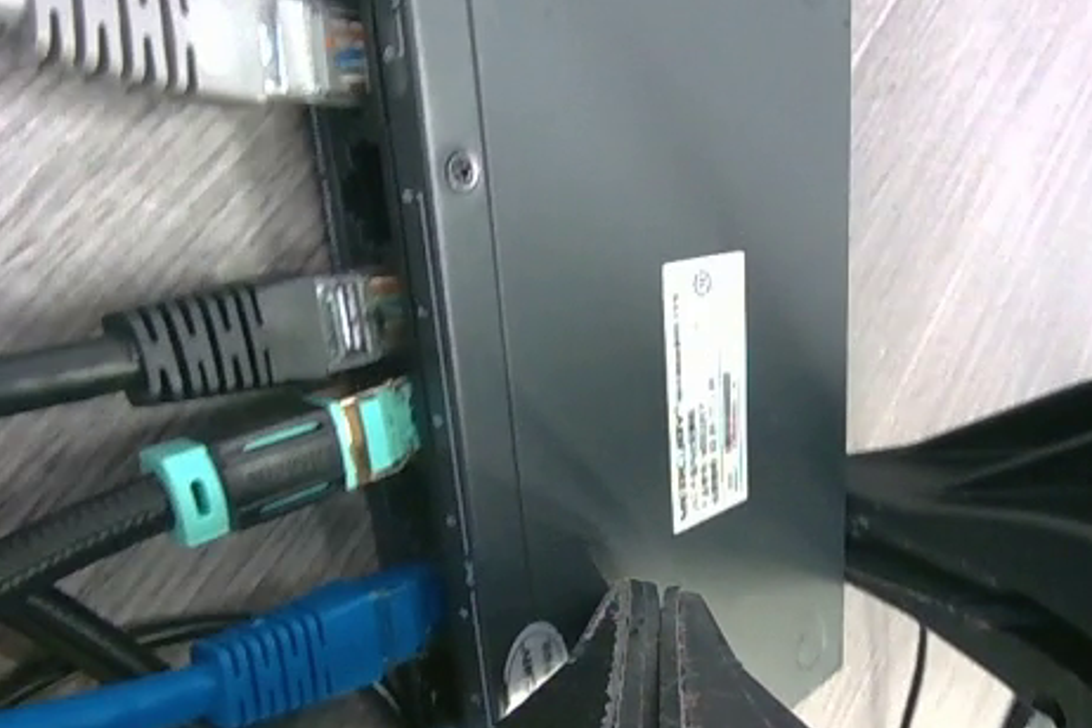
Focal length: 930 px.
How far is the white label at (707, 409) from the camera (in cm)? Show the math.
Actual span ~ 4.5 cm
Opposite edges: (702, 259), (711, 517)
Span in the image = sqrt((711 - 702)**2 + (517 - 259)**2) = 258 px
Depth = focal length * actual span / span in the image = 930 * 4.5 / 258 = 16.2 cm
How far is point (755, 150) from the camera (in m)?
0.16
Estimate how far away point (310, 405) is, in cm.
11.6
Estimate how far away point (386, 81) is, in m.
0.11
